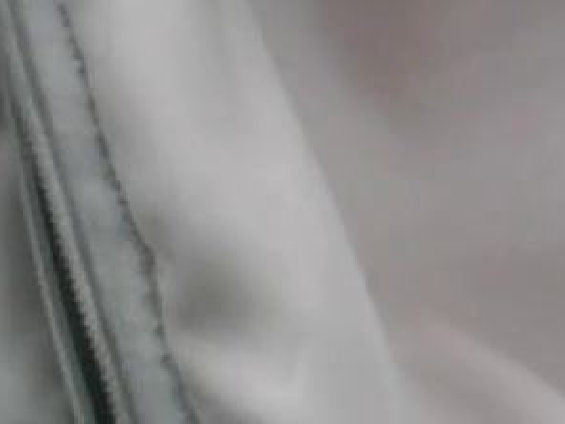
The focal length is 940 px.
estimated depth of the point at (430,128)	203 mm
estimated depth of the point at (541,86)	202 mm
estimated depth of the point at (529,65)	203 mm
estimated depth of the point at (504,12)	203 mm
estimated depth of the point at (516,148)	202 mm
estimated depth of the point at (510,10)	203 mm
